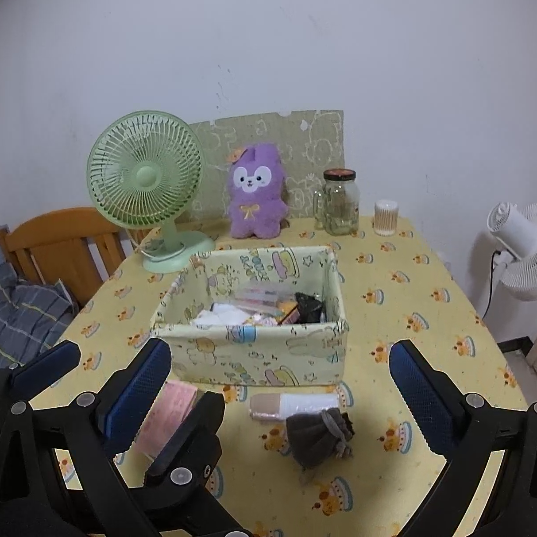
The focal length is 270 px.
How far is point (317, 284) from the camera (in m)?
0.38
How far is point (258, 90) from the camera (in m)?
0.55
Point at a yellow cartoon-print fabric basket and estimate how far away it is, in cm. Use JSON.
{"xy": [285, 356], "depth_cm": 25.5}
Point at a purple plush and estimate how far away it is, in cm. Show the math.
Position in the image: (255, 182)
Opposite edges: (228, 191), (281, 190)
Span in pixels = sqrt((281 - 228)^2 + (191 - 190)^2) = 53 px
Physical span: about 12.3 cm
Depth = focal length * physical span / span in pixels = 270 * 12.3 / 53 = 62.7 cm
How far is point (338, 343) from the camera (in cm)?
24.1
